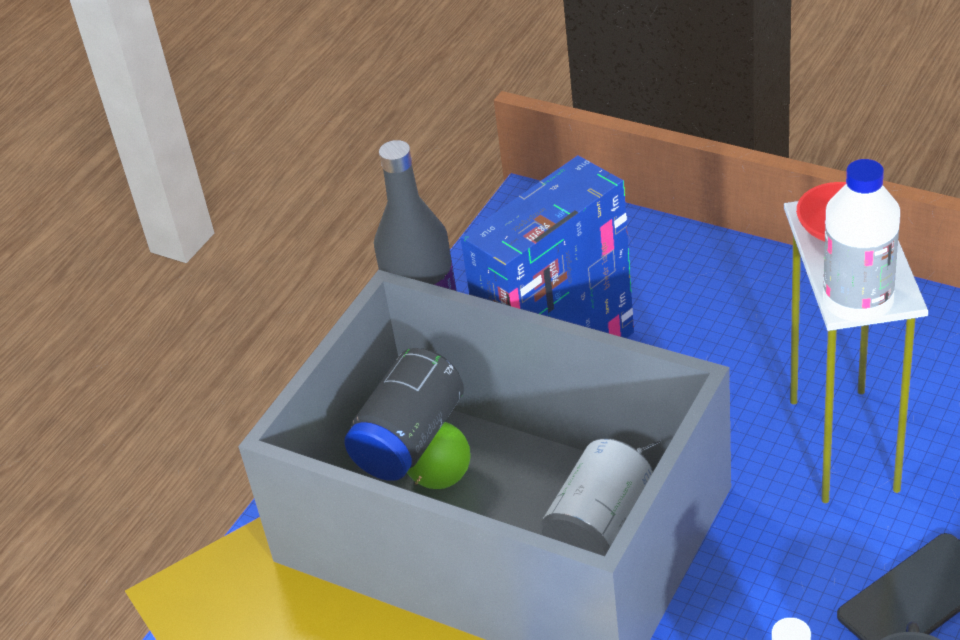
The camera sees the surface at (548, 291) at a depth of 6ft.
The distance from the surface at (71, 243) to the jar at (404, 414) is 6ft.
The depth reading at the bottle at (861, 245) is 5ft.
